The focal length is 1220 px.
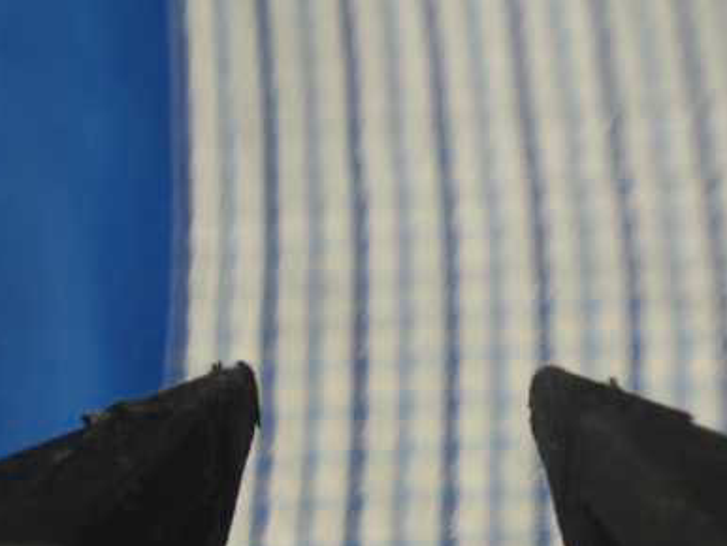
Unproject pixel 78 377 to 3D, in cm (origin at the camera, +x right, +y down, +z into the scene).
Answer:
(-8.2, 3.0, 35.4)

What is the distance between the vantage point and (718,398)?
1.144 ft

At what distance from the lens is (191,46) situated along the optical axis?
0.395 metres

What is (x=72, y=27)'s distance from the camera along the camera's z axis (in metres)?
0.397

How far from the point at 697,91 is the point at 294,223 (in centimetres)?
13.1

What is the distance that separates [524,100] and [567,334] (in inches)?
3.02

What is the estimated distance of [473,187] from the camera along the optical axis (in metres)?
0.375

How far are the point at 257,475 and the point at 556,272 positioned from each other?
4.20 inches

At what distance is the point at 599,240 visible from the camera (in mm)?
367

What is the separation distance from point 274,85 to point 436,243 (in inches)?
2.90

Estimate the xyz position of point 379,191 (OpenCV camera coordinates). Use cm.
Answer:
(0.5, -2.5, 37.6)

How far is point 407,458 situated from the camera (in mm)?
349

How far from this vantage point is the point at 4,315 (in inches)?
14.11

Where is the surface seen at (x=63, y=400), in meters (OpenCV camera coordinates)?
(-0.086, 0.036, 0.350)

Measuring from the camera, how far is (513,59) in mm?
389

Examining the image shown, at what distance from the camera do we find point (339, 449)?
0.351 meters

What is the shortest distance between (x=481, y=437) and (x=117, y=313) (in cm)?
11.3

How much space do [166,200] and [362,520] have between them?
0.115 meters
